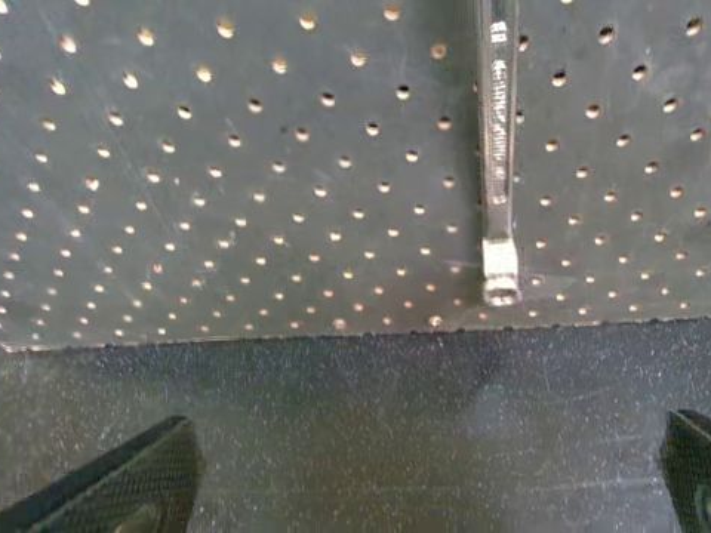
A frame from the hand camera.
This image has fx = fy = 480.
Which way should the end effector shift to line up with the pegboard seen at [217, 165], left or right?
Pretty sure it's left.
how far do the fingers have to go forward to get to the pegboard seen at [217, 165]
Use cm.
Something like 11.1 centimetres.
